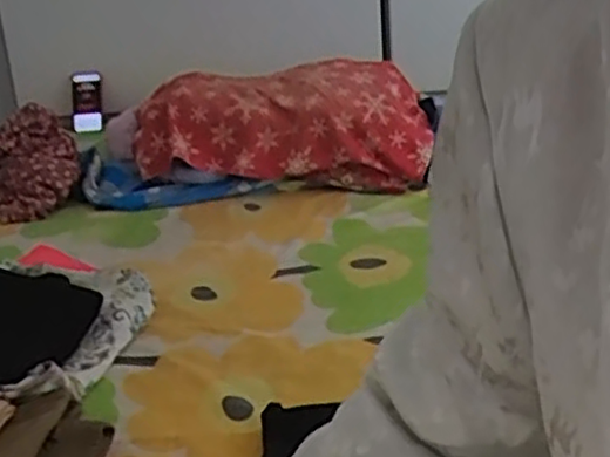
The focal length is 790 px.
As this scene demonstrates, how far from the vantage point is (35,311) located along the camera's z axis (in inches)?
45.62

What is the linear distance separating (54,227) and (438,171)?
126.9 cm

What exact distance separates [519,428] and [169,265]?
1004 millimetres

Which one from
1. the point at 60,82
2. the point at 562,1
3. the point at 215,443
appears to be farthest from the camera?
the point at 60,82

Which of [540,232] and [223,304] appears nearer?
[540,232]

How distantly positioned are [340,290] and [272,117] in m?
0.502

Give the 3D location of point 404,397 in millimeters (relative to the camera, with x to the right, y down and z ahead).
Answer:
(51, 87, 406)

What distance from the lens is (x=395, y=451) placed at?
40.3 cm

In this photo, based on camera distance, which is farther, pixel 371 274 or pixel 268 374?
pixel 371 274

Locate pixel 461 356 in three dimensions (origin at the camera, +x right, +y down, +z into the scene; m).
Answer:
(0.069, 0.057, 0.349)

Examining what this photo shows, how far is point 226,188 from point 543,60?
1.355 meters

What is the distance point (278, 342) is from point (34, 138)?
32.09 inches

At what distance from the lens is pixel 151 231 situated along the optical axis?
147.0 cm

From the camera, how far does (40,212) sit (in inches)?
62.43

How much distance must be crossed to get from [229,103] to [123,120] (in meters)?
0.329

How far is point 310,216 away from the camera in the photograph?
1.484m

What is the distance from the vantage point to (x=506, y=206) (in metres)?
0.271

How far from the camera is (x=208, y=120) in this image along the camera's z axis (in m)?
1.595

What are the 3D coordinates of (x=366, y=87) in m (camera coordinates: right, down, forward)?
(0.124, -0.284, 1.583)

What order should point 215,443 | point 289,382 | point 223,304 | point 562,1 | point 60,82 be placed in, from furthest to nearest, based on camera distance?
point 60,82, point 223,304, point 289,382, point 215,443, point 562,1

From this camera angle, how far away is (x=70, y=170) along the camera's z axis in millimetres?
1617

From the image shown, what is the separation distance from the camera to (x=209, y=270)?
1302 millimetres
